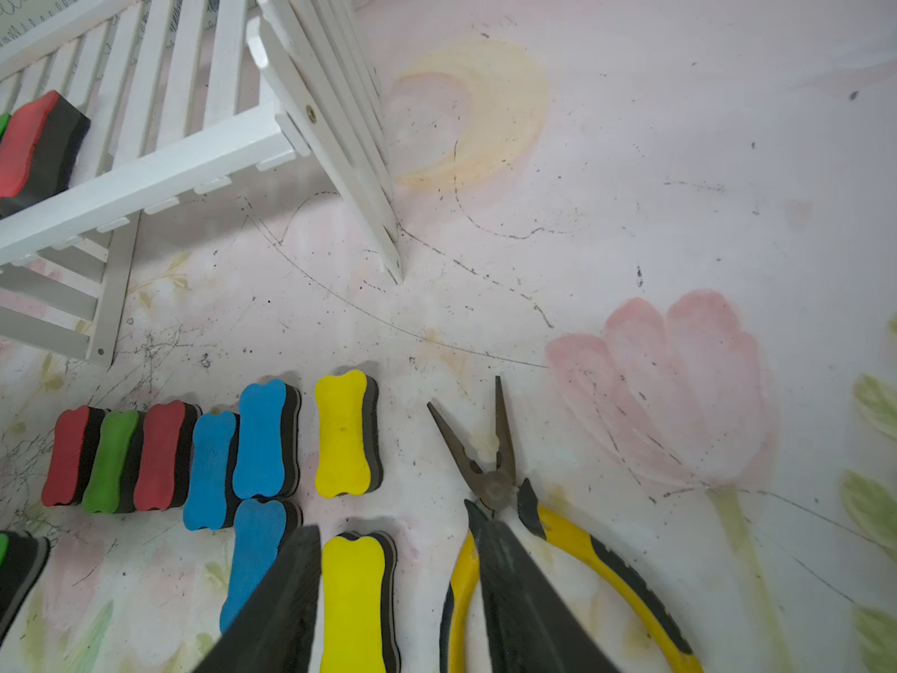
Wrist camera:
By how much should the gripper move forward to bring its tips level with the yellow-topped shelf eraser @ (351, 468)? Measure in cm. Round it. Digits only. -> 10
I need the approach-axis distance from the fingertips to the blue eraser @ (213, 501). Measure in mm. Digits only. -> 112
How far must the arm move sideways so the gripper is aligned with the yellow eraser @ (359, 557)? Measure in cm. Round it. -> left 2
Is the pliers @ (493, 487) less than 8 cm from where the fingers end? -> no
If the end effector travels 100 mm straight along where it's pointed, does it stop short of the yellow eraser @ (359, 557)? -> no
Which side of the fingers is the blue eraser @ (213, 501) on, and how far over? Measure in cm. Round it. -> left 12
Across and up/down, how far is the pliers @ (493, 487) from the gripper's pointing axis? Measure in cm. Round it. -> right 5 and down 8
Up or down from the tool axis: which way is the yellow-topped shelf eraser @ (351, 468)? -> down
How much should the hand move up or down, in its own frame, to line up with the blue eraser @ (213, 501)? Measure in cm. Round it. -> down 12
